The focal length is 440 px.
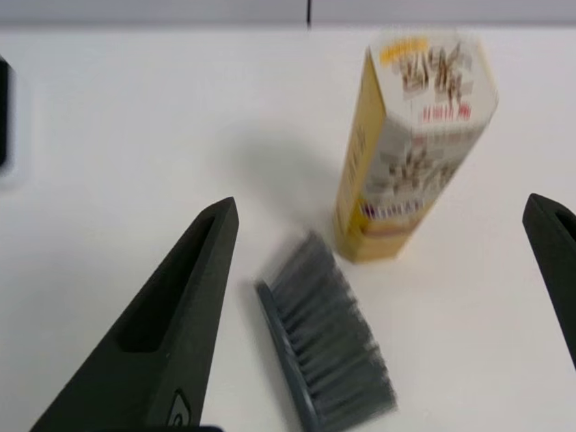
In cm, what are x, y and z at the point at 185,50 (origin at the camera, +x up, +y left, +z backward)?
(19.1, 11.5, -53.6)

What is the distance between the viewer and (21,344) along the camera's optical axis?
0.39 m

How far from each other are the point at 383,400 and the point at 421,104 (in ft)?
0.74

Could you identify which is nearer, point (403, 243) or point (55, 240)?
point (403, 243)

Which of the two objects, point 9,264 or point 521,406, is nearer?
point 521,406

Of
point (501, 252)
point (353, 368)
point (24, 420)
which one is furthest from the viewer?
point (501, 252)

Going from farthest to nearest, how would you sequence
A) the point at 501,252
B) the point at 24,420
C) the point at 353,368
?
the point at 501,252
the point at 24,420
the point at 353,368

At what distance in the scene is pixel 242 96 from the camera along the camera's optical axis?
0.50m

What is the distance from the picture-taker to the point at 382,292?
0.39 metres

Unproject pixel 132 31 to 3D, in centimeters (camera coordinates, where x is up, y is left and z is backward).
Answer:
(21.5, 17.8, -55.2)

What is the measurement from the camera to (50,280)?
41.2 centimetres

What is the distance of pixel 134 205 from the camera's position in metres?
0.44

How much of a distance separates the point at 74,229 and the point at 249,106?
211mm

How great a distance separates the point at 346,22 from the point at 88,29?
0.30m

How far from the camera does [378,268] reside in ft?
1.33

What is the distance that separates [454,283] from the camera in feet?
1.29

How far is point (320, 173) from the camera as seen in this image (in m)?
0.46

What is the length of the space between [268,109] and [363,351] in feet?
0.94

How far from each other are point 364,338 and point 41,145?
0.37 metres

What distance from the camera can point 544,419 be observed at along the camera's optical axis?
336 millimetres

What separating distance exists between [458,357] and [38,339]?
1.154 ft

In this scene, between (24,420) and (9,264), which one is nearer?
(24,420)

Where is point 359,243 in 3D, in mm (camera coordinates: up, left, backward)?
(-23, -59, -357)
